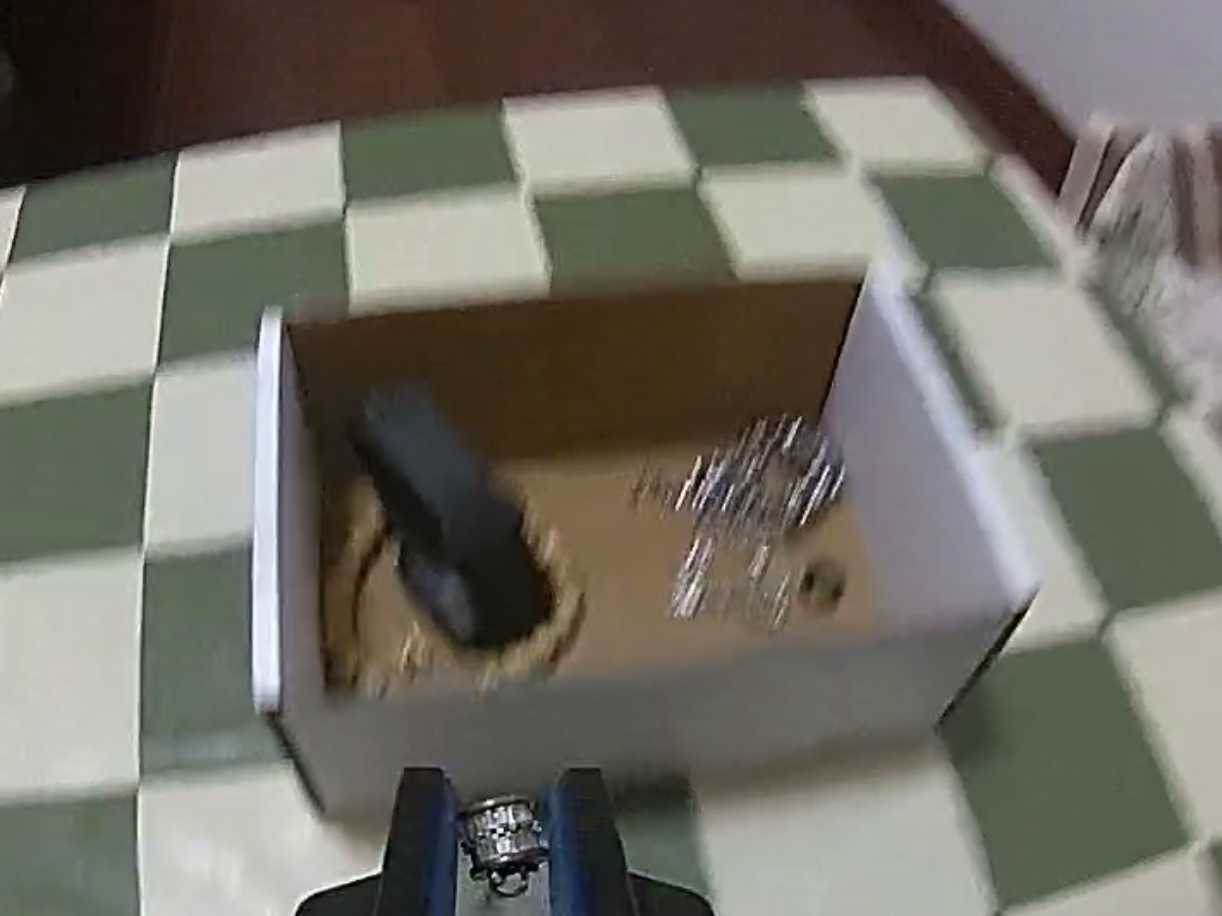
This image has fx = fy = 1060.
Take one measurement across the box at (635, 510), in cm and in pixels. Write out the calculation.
True span ≈ 13.6 cm
Edge pixels: (621, 290), (653, 777)
Span in the image = √((653 - 621)² + (777 - 290)²) = 488 px
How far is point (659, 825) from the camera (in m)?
0.271
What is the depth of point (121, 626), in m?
0.309
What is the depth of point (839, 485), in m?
0.329
